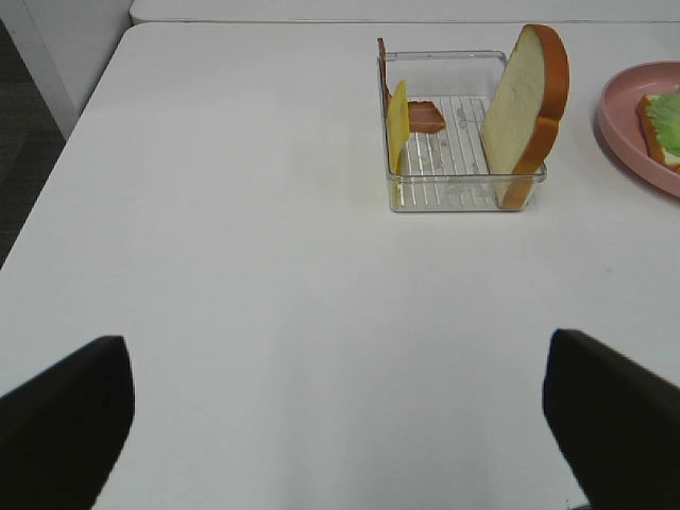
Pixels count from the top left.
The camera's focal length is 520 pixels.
I'm trying to tell which is farther from the camera, the surface at (672, 404) or the surface at (356, 227).

The surface at (356, 227).

how far between the surface at (672, 404) and the surface at (309, 409)
No need to be exact.

Around 0.30 m.

The surface at (588, 347) is how far from the surface at (356, 227)? No need to be exact.

Around 0.36 m.

nearer the camera? the surface at (580, 18) or the surface at (588, 347)

The surface at (588, 347).

Which is farther out, the surface at (664, 56) or the surface at (370, 403)?

The surface at (664, 56).

What is the depth value of the surface at (309, 409)? No need to be exact.

Around 0.36 m.

Can you measure the surface at (664, 56) to the surface at (370, 403)? No need to be exact.

Around 0.56 m.

